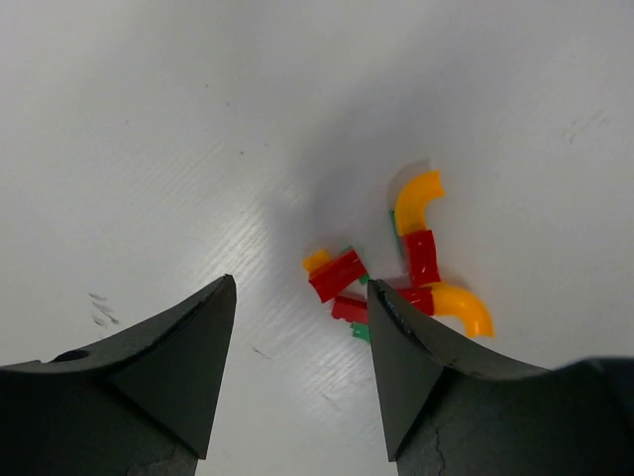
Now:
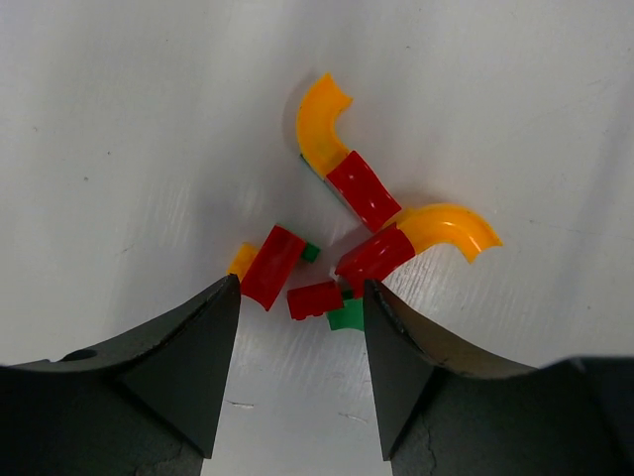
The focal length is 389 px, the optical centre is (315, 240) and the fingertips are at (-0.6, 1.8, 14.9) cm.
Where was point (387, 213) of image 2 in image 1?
[429, 279]
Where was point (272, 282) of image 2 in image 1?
[333, 286]
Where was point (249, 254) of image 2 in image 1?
[323, 259]
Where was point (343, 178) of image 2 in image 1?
[414, 241]
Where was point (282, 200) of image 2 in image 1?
[363, 232]
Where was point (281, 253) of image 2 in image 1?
[346, 269]
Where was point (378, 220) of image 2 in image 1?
[421, 281]
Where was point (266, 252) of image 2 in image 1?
[339, 264]
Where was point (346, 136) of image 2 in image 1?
[429, 216]
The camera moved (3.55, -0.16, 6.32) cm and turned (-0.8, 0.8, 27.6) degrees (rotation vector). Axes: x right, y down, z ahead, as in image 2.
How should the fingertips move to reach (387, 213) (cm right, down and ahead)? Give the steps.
Match in image 1: (429, 279)
Lens distortion: small
Without the rotation = (429, 279) rotated by (0.8, -0.8, -27.6) degrees = (427, 218)
Shift in x = 427 - 387 = 40 px
Pixels from centre = 427 - 315 = 112 px
Depth = (focal length * move right - pixels from centre * move ahead) / shift = (389 * 3.55 - 112 * 6.32) / 40 = (1380.95 - 707.84) / 40 = 673.11 / 40 = 16.8 cm
Right of the camera = (x - centre x) * depth / focal length = (387 - 315) * 16.8 / 389 = 3.1 cm
Down from the camera = (y - centre y) * depth / focal length = (213 - 240) * 16.8 / 389 = -1.2 cm
From the fingertips = (right, down, depth) - fingertips = (3.1, -1.2, 16.8) - (-0.6, 1.8, 14.9) = (3.7, -3.0, 1.9) cm
If I closed now, would that point be between the fingertips? no
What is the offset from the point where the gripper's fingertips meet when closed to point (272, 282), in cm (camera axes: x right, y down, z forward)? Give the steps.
Match in image 1: (333, 286)
Lens distortion: small
Without the rotation = (333, 286) rotated by (0.8, -0.8, -27.6) degrees = (346, 268)
Shift in x = 346 - 272 = 74 px
Pixels from centre = 346 - 315 = 31 px
Depth = (focal length * move right - pixels from centre * move ahead) / shift = (389 * 3.55 - 31 * 6.32) / 74 = (1380.95 - 195.92) / 74 = 1185.03 / 74 = 16.0 cm
Right of the camera = (x - centre x) * depth / focal length = (272 - 315) * 16.0 / 389 = -1.8 cm
Down from the camera = (y - centre y) * depth / focal length = (282 - 240) * 16.0 / 389 = 1.7 cm
From the fingertips = (right, down, depth) - fingertips = (-1.8, 1.7, 16.0) - (-0.6, 1.8, 14.9) = (-1.2, -0.1, 1.1) cm
If I closed now, would that point be between the fingertips? maybe
